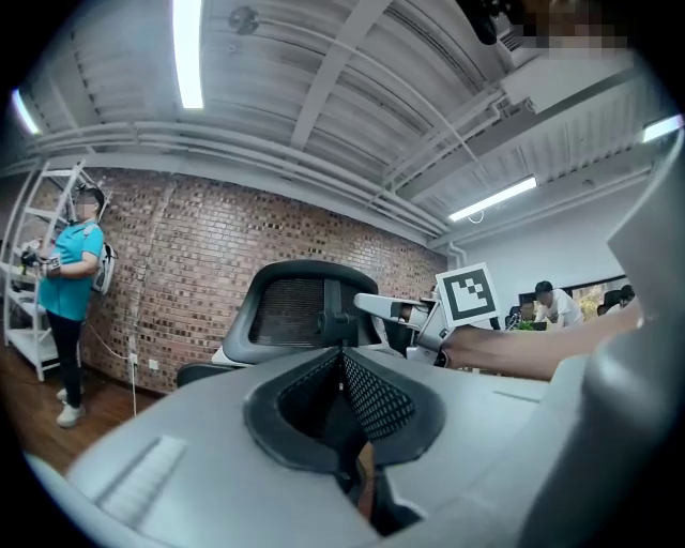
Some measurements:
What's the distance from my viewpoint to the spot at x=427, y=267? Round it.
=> about 2.9 m
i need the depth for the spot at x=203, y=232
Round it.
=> about 1.3 m
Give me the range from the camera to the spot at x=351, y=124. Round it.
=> about 1.4 m
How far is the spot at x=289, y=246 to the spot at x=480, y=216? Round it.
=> about 3.1 m
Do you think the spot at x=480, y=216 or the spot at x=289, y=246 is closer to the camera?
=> the spot at x=289, y=246
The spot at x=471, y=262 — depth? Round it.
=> about 2.7 m
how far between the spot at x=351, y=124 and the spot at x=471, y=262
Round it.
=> about 3.2 m
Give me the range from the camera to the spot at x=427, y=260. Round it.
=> about 2.9 m
